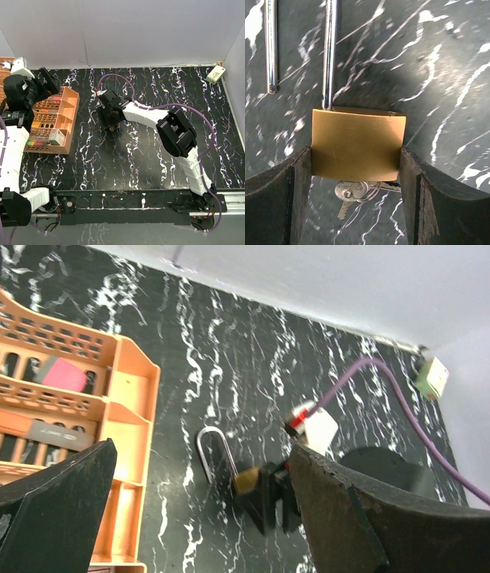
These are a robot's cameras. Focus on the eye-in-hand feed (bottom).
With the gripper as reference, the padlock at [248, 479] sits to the right.
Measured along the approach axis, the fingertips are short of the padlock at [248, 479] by 5 inches.
